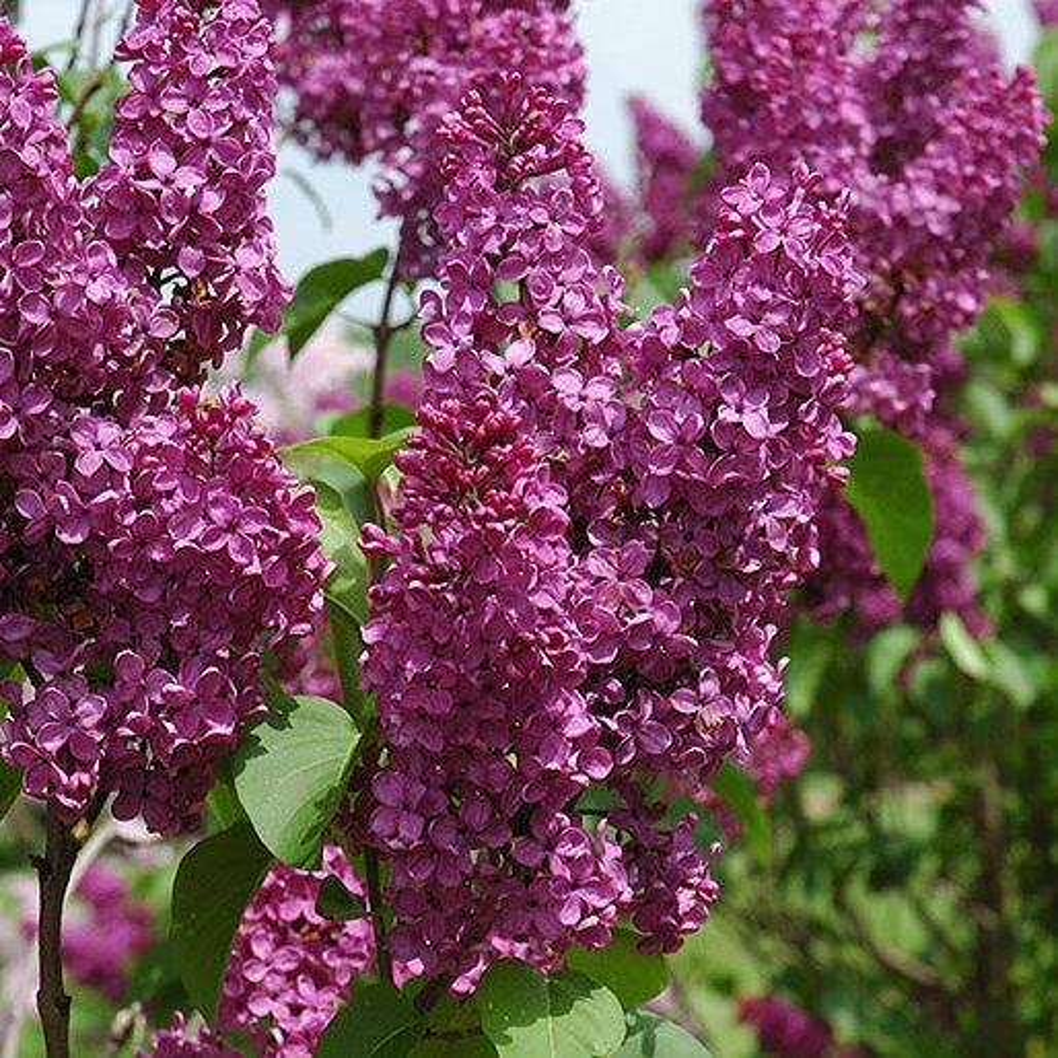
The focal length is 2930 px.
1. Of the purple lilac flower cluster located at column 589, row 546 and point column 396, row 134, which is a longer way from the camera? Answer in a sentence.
Seen from the camera, of the purple lilac flower cluster located at column 589, row 546 and point column 396, row 134 the further one is point column 396, row 134.
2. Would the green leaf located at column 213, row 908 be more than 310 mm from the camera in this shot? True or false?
true
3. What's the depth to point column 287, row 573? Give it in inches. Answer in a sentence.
Seen from the camera, point column 287, row 573 lies at a depth of 28.4 in.
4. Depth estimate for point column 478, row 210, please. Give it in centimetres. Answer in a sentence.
The distance from the camera to point column 478, row 210 is 73.6 cm.
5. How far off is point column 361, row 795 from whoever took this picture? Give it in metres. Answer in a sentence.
The range from the camera to point column 361, row 795 is 0.744 m.
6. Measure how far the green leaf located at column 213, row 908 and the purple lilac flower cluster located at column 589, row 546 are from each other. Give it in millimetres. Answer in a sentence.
A string stretched from the green leaf located at column 213, row 908 to the purple lilac flower cluster located at column 589, row 546 would measure 147 mm.
